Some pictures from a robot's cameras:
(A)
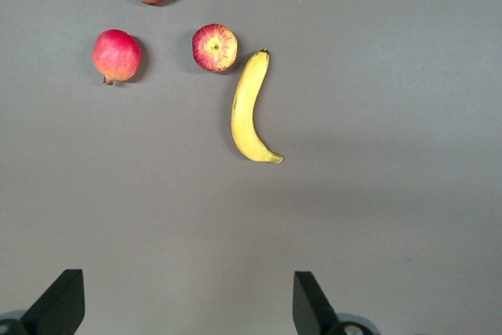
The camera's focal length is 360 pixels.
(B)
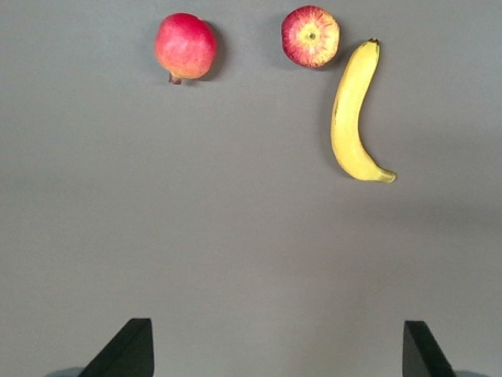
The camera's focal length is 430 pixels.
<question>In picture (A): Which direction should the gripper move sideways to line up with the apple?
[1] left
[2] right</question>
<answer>2</answer>
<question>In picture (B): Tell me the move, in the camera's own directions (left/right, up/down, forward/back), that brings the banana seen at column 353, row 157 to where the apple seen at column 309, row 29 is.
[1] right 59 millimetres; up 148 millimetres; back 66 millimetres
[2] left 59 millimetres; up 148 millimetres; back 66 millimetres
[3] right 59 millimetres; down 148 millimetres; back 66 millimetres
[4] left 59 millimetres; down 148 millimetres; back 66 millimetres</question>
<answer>2</answer>
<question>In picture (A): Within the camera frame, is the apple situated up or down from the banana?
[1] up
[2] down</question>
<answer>1</answer>
